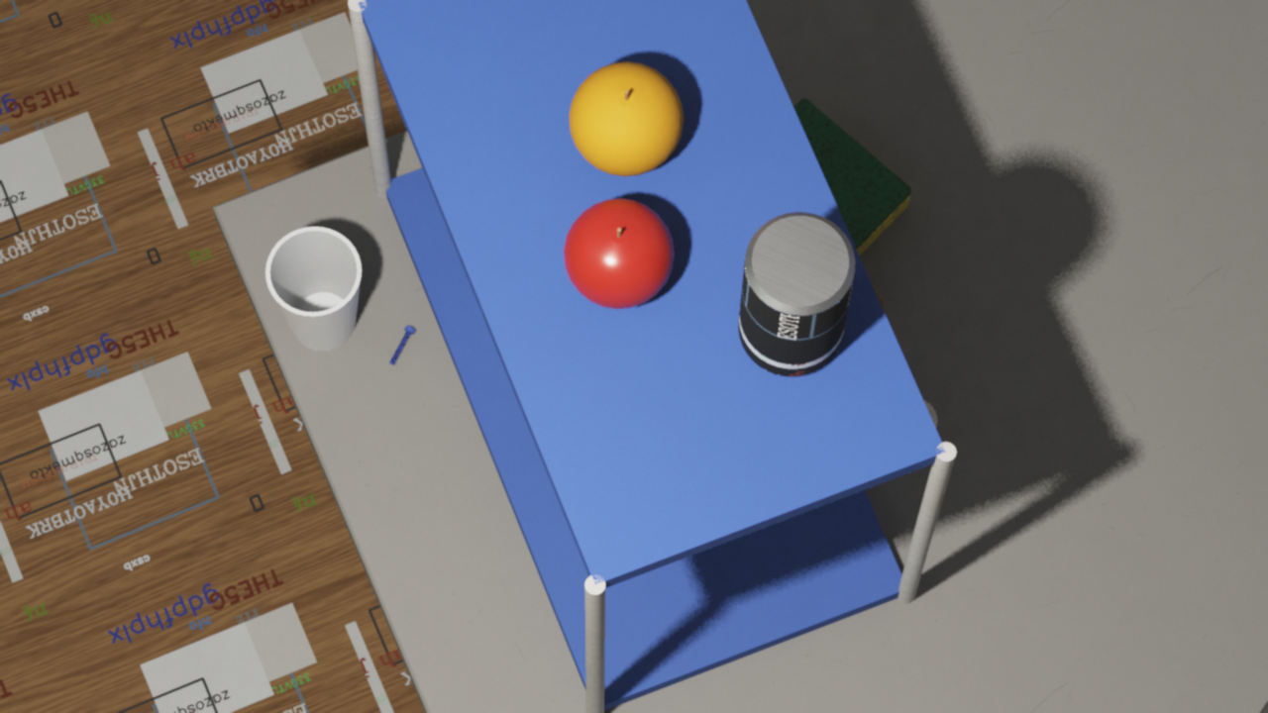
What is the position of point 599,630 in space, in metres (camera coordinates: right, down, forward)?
(-0.022, 0.173, 2.458)

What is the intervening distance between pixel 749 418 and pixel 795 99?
1.593 ft

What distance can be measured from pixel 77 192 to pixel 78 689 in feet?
1.58

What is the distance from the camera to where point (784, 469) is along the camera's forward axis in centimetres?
240.4

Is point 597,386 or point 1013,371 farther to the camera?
point 1013,371

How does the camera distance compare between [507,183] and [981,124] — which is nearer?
[507,183]

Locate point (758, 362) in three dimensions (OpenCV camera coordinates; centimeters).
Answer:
(7.7, 0.4, 241.7)

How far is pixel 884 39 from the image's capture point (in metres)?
2.86

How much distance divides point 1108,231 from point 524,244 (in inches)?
21.52

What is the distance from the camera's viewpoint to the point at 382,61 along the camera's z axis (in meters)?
2.49

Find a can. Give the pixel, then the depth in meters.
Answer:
(795, 293), 2.312 meters

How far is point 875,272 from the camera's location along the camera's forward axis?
9.180 ft

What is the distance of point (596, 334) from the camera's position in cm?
243.2

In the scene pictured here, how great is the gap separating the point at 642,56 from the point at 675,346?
198mm

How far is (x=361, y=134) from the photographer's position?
145.11 inches

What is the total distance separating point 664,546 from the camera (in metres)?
2.39

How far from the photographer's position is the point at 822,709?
2.69 meters

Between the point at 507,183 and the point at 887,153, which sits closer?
the point at 507,183
